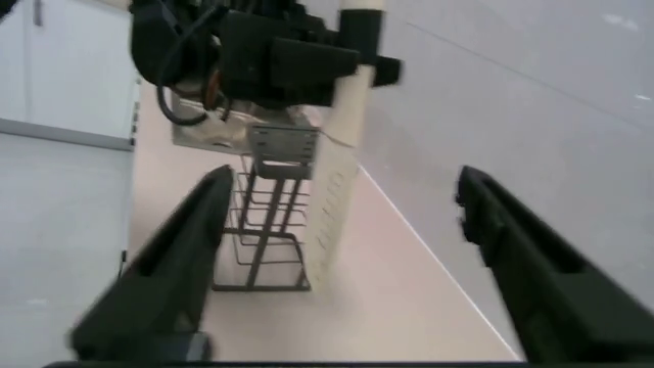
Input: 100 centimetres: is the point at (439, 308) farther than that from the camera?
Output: Nope
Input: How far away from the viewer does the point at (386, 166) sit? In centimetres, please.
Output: Maybe 92 centimetres.
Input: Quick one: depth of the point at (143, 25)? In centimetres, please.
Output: I'd say 28 centimetres.
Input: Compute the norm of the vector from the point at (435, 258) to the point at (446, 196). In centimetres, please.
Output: 14 centimetres or so.
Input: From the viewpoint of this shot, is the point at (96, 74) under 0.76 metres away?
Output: Nope
